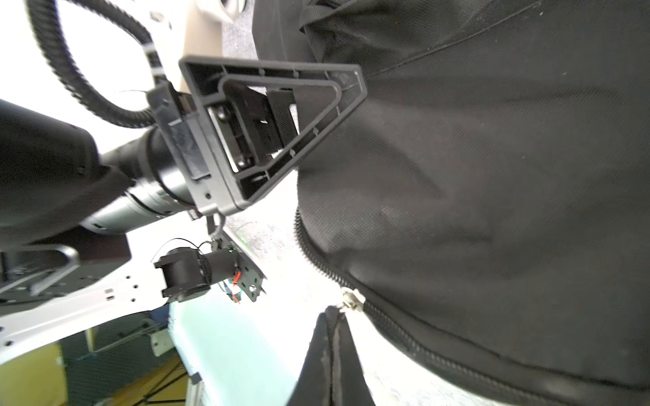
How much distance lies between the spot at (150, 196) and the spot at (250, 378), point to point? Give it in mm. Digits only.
558
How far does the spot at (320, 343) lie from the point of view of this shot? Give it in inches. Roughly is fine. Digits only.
3
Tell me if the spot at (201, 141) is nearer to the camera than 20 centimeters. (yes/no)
Yes.
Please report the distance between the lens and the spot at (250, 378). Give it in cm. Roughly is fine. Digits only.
53
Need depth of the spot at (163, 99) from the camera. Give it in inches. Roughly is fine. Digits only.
4
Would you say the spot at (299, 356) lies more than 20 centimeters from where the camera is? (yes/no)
Yes.
